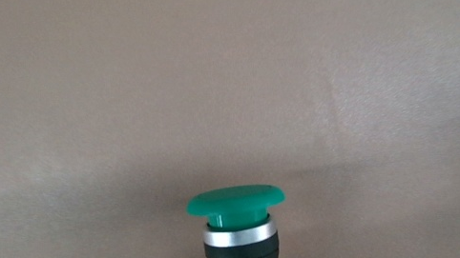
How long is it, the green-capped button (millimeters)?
34 mm

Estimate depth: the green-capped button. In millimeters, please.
137 mm

